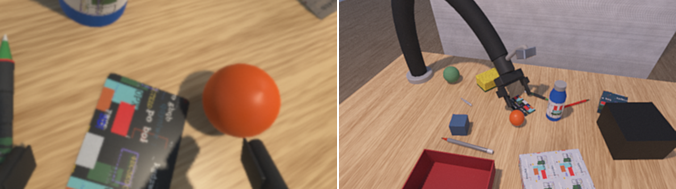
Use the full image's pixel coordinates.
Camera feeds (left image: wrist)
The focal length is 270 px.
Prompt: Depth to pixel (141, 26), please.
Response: 6.8 inches.

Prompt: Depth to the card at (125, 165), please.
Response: 5.8 inches.

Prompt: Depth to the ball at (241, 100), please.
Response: 5.4 inches.

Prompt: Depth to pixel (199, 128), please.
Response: 6.6 inches.

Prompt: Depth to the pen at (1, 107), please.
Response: 5.0 inches.

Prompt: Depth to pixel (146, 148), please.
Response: 6.1 inches.

